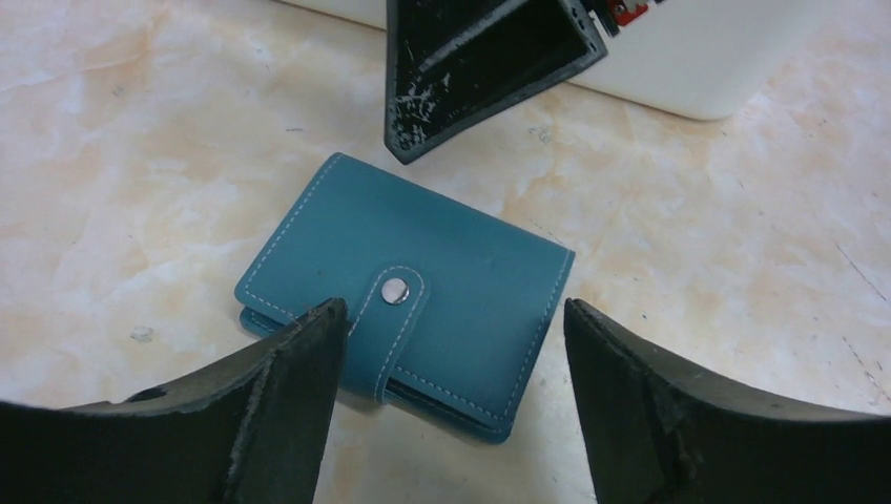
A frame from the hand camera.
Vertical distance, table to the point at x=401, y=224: 0.02 m
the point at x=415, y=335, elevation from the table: 0.02 m
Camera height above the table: 0.17 m
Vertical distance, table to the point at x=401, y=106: 0.05 m
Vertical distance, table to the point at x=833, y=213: 0.00 m
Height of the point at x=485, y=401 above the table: 0.02 m
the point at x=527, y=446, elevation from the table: 0.00 m
